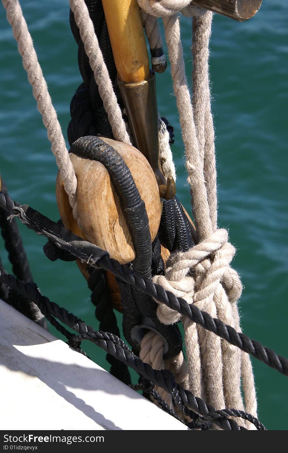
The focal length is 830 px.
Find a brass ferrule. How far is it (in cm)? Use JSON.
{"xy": [147, 127], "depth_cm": 97.5}
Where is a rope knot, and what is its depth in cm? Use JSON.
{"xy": [200, 275], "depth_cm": 99.5}
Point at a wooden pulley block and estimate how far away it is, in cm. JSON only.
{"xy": [107, 202], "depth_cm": 91.2}
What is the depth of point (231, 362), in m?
1.02
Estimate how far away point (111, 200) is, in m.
0.92
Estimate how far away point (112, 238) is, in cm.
92.9
